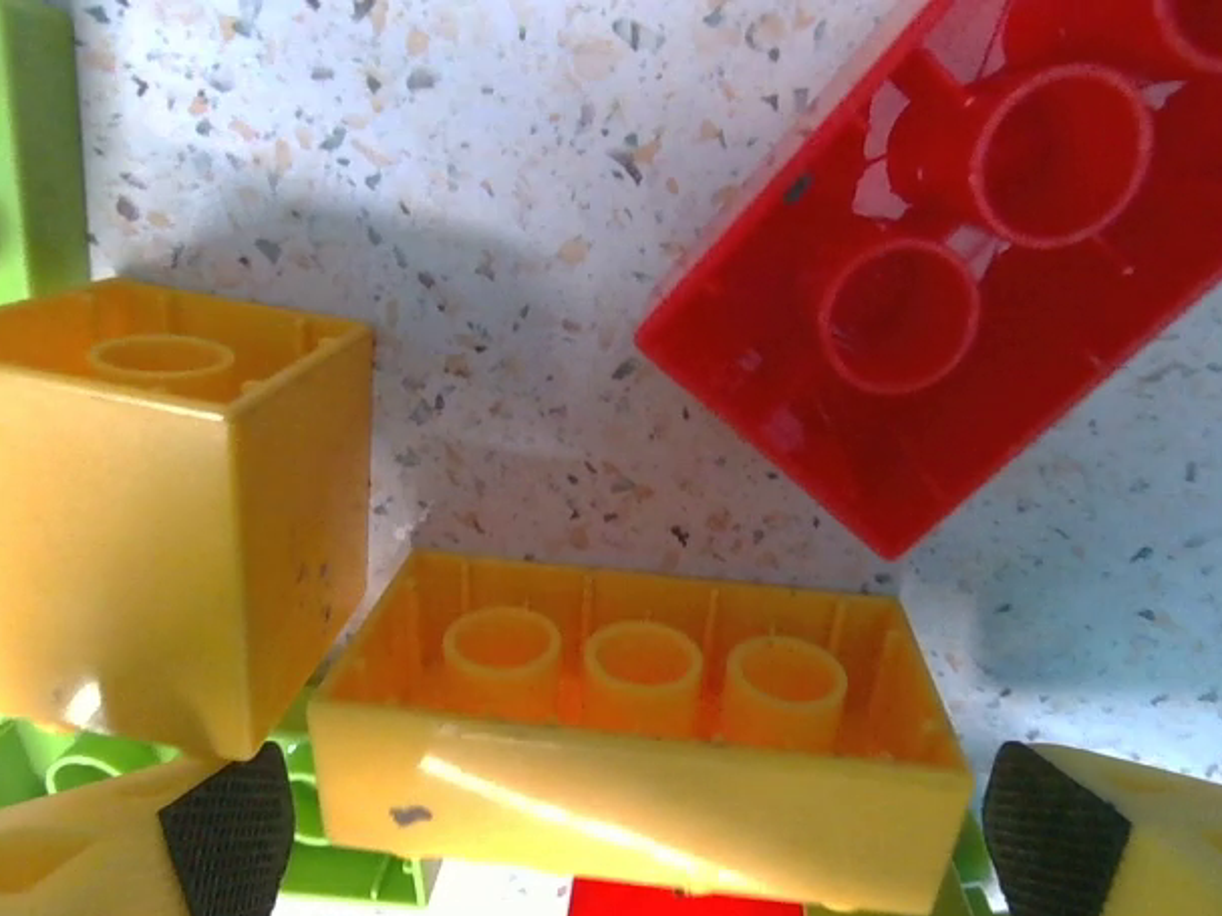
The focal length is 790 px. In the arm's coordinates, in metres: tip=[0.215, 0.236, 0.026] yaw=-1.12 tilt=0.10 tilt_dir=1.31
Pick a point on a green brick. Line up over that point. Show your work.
Green brick: pixel (33, 252)
Going straight down, the gripper lands at: (636, 783)
Offset right in the picture ≈ -0.064 m
Offset up in the picture ≈ 0.060 m
Picture right, in the arm's axes = (cos(yaw), sin(yaw)) = (cos(-1.12), sin(-1.12)) = (0.436, -0.900)
Picture up, in the arm's axes = (-sin(yaw), cos(yaw)) = (0.900, 0.436)
Move = offset right * picture right + offset up * picture up = -0.064 * (0.436, -0.900) + 0.060 * (0.900, 0.436) = (0.026, 0.084) m
Target = tip + move = (0.215, 0.236) + (0.026, 0.084) = (0.241, 0.320) m
Length of the move = sqrt(0.026^2 + 0.084^2) = 0.088 m
Lined up already (within 0.02 m)? 0.088 >= 0.02, so no
